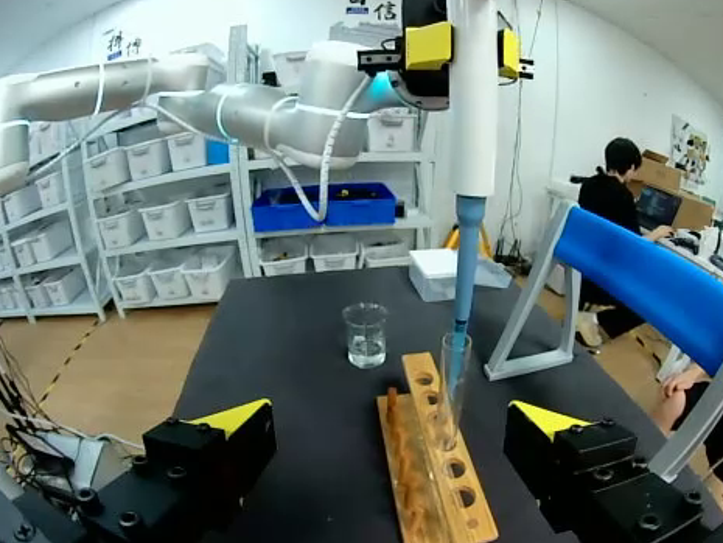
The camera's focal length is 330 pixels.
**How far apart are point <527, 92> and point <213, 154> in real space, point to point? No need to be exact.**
2.4 meters

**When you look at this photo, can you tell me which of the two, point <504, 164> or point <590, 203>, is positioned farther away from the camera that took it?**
point <504, 164>

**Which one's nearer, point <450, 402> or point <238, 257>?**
point <450, 402>

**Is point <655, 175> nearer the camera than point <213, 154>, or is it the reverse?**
point <213, 154>

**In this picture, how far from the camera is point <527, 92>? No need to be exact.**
2.2 meters

